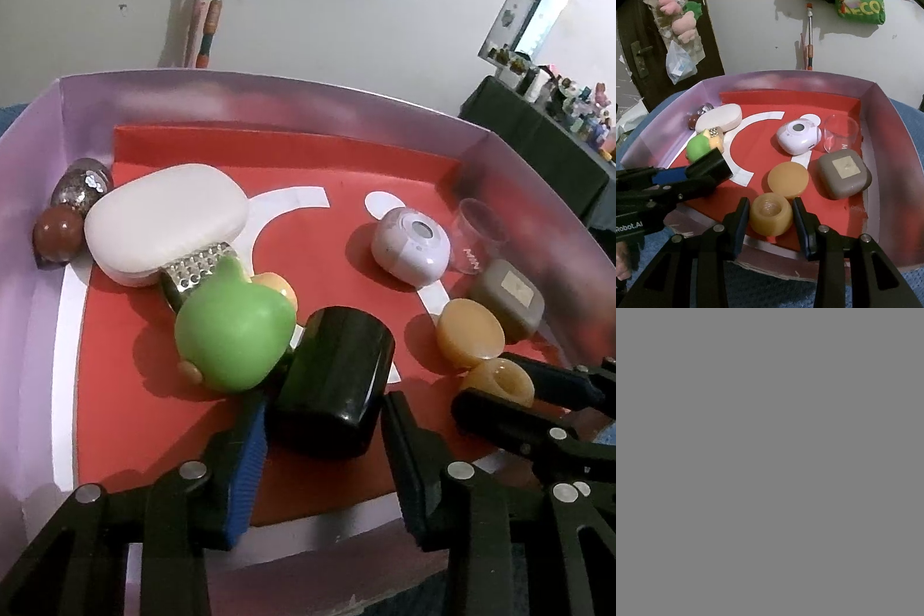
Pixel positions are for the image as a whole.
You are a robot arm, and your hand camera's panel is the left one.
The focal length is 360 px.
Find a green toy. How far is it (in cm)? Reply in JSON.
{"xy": [234, 341], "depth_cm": 10.7}
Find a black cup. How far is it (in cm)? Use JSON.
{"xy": [333, 382], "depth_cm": 10.6}
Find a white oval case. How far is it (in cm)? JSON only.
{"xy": [165, 228], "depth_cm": 13.7}
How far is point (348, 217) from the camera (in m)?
0.218
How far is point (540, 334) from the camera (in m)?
0.204
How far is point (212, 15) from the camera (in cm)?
64.8
